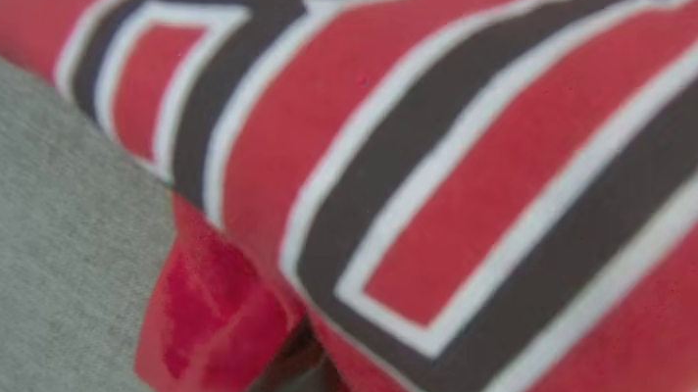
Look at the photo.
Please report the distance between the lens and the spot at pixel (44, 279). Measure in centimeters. approximately 13.8 cm
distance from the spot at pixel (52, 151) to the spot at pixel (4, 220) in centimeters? approximately 2.5 cm
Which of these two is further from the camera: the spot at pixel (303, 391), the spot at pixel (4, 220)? the spot at pixel (4, 220)
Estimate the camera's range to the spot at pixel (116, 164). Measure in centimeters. approximately 12.9 cm
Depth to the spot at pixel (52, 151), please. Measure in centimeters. approximately 13.4 cm
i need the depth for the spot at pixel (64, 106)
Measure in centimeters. approximately 13.1 cm
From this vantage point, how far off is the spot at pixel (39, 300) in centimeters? approximately 13.9 cm
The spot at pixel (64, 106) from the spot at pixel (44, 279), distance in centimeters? approximately 4.6 cm
